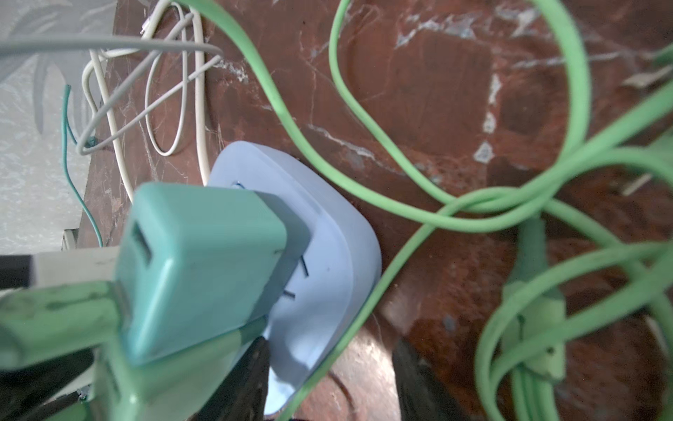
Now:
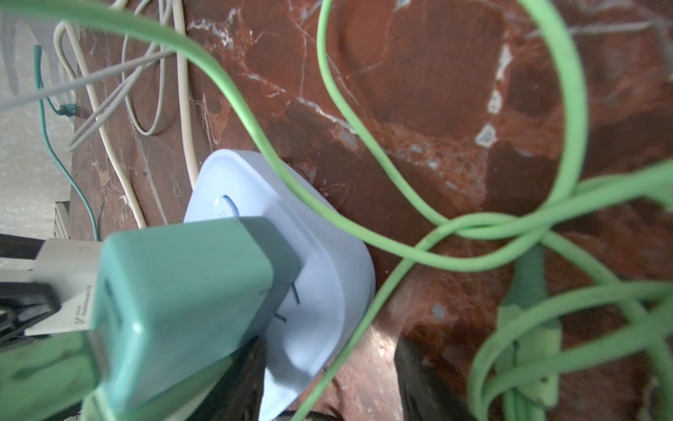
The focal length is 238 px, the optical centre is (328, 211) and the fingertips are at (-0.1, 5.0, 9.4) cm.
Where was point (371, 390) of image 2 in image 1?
[384, 412]
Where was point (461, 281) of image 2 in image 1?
[469, 291]
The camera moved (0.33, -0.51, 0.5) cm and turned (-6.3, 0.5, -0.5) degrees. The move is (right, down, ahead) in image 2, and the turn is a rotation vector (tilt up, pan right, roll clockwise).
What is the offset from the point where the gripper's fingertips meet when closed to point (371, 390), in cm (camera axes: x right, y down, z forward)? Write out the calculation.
Same point in image 1: (384, 412)
Lens distortion: small
Without the rotation = (384, 412) rotated by (6.3, -0.5, 0.5) degrees = (376, 371)
Parallax in y = 371 - 390 = -19 px
Pixels from centre = 371 - 211 = 160 px
Depth = (focal length · move down - pixels from centre · move ahead) / parallax = (238 · (-0.51) - 160 · 0.5) / (-19) = (-121.38 - 80) / (-19) = -201.38 / (-19) = 10.6 cm
Right of the camera ≈ 2.0 cm
Down from the camera ≈ 7.5 cm
From the fingertips = (right, down, depth) - fingertips = (2.0, 7.5, 10.6) - (-0.1, 5.0, 9.4) = (2.1, 2.5, 1.2) cm
Is that point where the fingertips would close? no
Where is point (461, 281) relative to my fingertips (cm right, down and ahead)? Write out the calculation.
Same point in image 1: (469, 291)
Lens distortion: small
Without the rotation = (469, 291) rotated by (6.3, -0.5, 0.5) degrees = (461, 264)
Parallax in y = 264 - 281 = -17 px
Pixels from centre = 264 - 211 = 53 px
Depth = (focal length · move down - pixels from centre · move ahead) / parallax = (238 · (-0.51) - 53 · 0.5) / (-17) = (-121.38 - 26.5) / (-17) = -147.88 / (-17) = 8.7 cm
Right of the camera ≈ 4.9 cm
Down from the camera ≈ 2.4 cm
From the fingertips = (right, down, depth) - fingertips = (4.9, 2.4, 8.7) - (-0.1, 5.0, 9.4) = (5.0, -2.6, -0.7) cm
Is that point where the fingertips would close? no
